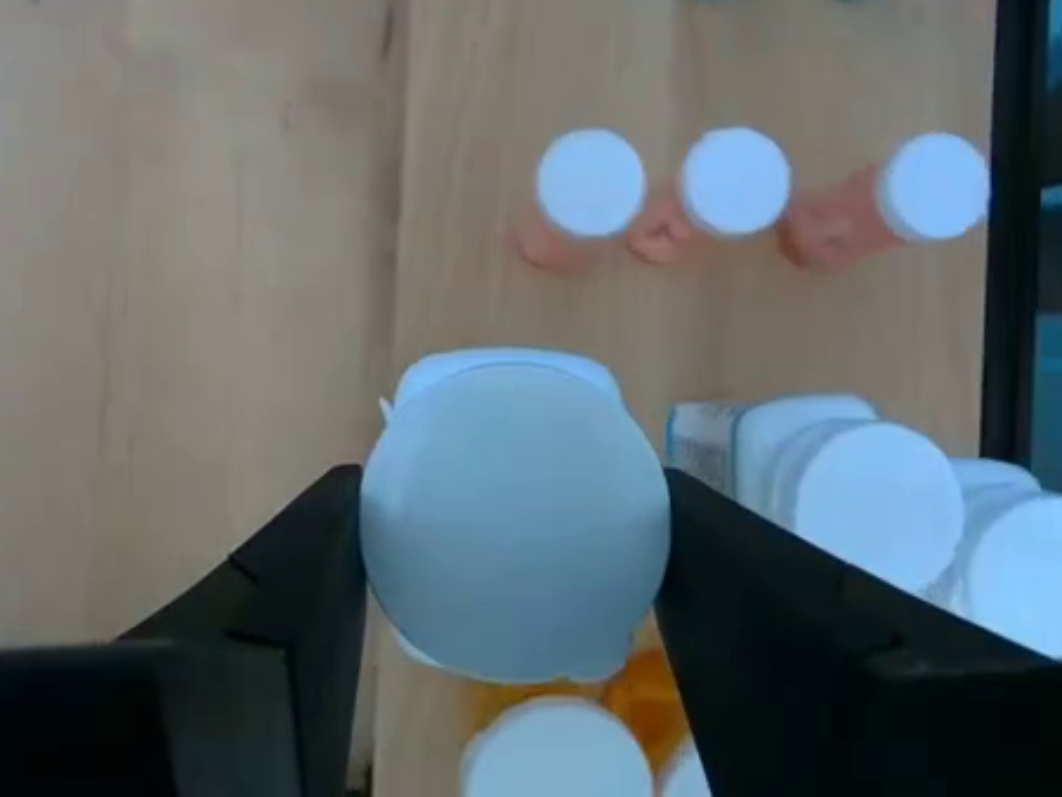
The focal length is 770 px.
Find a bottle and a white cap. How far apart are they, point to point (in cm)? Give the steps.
Bottle: at (912, 199), depth ~ 18.9 cm
White cap: at (591, 173), depth ~ 18.5 cm
Offset across the image ~ 8.1 cm
Depth offset = 18.9 - 18.5 = 0.4 cm
Distance = sqrt(offset across the image**2 + depth offset**2) = sqrt(8.1**2 + 0.4**2) = 8.1 cm
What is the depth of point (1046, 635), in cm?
17.1
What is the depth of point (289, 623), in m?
0.066
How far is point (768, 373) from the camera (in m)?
0.250
